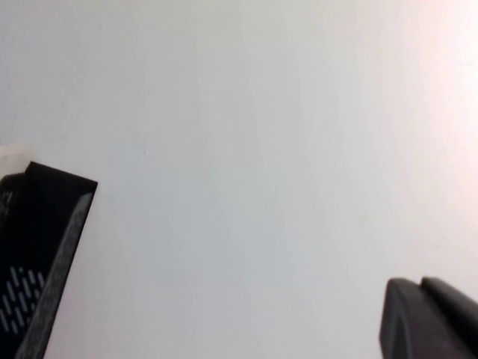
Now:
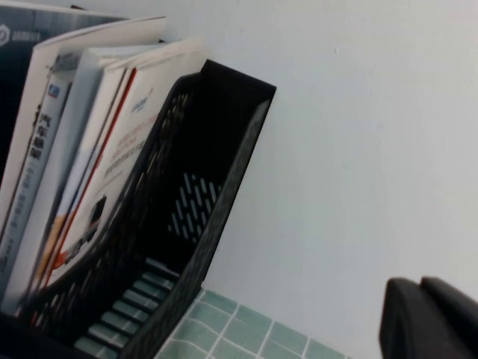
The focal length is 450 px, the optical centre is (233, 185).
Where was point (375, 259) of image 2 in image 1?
[196, 321]
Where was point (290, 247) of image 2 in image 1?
[122, 324]
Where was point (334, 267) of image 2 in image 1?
[163, 335]
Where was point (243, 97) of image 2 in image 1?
[67, 191]
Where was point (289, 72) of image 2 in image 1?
[107, 168]
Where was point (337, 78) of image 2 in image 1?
[148, 171]
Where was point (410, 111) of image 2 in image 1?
[206, 194]
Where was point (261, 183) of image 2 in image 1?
[90, 267]
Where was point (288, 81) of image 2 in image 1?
[107, 176]
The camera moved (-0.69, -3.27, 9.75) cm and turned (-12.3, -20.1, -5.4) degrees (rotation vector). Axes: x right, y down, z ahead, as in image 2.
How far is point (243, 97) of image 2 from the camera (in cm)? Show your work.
Match in image 1: (67, 191)
Lens distortion: small
Without the rotation = (67, 191) rotated by (12.3, 20.1, 5.4) degrees = (235, 87)
Disparity in y = 87 - 97 = -10 px
Pixels from centre = 87 - 185 = -98 px
Depth = (focal length × move down - pixels from centre × move ahead) / disparity = (450 × (-3.27) - (-98) × 9.75) / (-10) = (-1471.5 - (-955.5)) / (-10) = -516 / (-10) = 51.6 cm
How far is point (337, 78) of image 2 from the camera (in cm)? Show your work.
Match in image 1: (148, 171)
Lens distortion: small
Without the rotation = (148, 171) rotated by (12.3, 20.1, 5.4) degrees = (314, 71)
Disparity in x = 314 - 337 = -23 px
Pixels from centre = 314 - 233 = 81 px
Depth = (focal length × move right - pixels from centre × move ahead) / disparity = (450 × (-0.69) - 81 × 9.75) / (-23) = (-310.5 - 789.75) / (-23) = -1100.25 / (-23) = 47.8 cm
